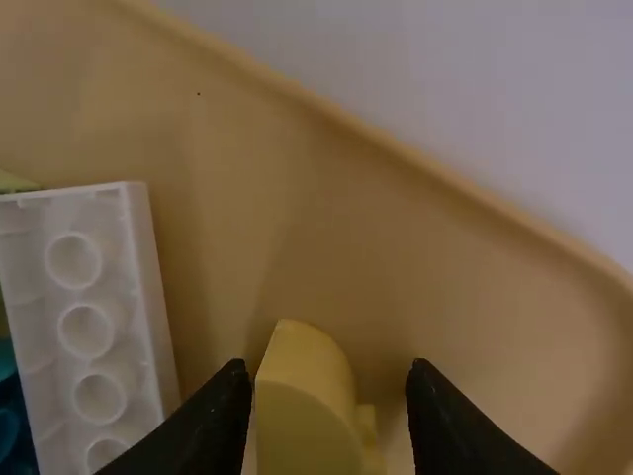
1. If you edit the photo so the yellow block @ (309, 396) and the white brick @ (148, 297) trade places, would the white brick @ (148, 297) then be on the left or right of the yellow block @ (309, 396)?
right
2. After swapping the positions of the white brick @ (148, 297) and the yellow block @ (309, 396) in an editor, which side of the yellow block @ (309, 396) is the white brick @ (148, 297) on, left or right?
right
